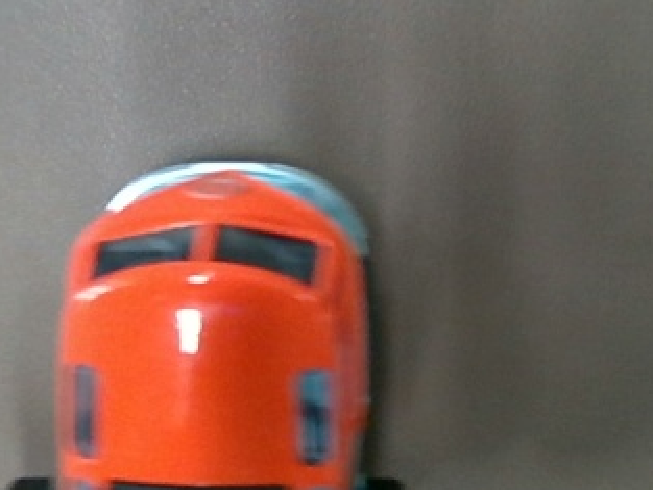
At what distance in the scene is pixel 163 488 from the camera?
0.375 ft

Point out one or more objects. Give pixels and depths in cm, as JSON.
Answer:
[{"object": "orange-red roof", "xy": [211, 390], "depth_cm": 11.2}]

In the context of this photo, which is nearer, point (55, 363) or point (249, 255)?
point (249, 255)

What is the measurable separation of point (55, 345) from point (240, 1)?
8.0 cm

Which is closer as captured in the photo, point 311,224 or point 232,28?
point 311,224

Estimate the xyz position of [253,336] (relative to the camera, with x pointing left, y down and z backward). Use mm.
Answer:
(10, 13, -112)

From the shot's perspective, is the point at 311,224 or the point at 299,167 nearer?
the point at 311,224

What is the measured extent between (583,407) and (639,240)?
35 mm

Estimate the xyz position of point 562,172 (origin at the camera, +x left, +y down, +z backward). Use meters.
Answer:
(-0.045, -0.014, -0.160)

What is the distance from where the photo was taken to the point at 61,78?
0.514 feet

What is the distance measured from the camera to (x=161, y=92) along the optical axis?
0.516ft

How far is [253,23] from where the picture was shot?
15.5 cm

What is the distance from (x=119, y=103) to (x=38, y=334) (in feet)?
0.169

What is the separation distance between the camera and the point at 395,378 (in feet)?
0.551

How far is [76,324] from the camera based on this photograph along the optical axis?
0.386 ft

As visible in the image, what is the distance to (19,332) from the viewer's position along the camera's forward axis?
0.166 m

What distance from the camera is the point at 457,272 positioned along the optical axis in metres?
0.164

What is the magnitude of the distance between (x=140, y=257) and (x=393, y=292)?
0.209ft
